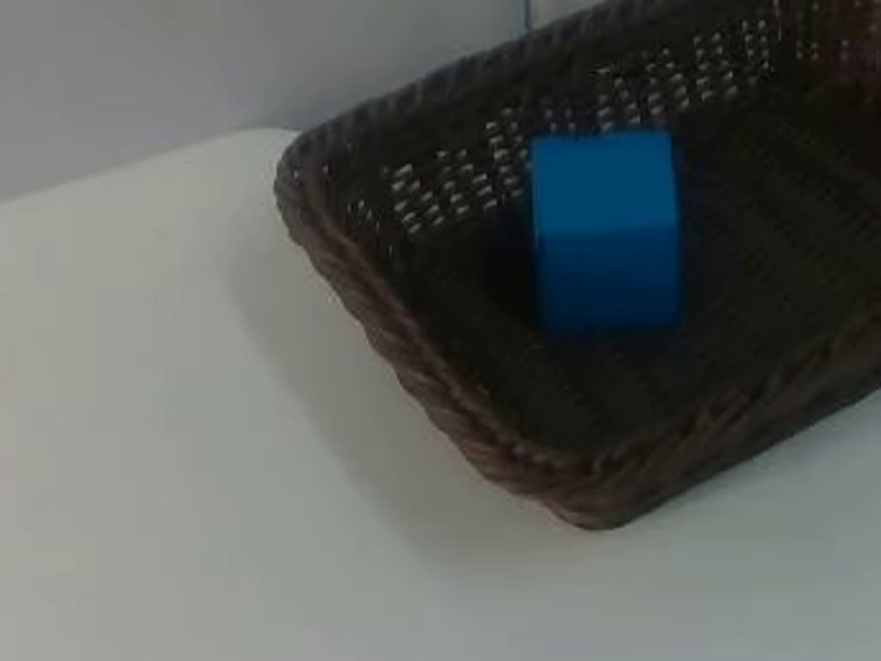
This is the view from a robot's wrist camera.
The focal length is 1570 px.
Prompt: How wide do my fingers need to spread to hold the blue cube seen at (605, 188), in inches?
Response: Roughly 1.9in.

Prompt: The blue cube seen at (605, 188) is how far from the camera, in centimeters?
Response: Roughly 54.4cm.

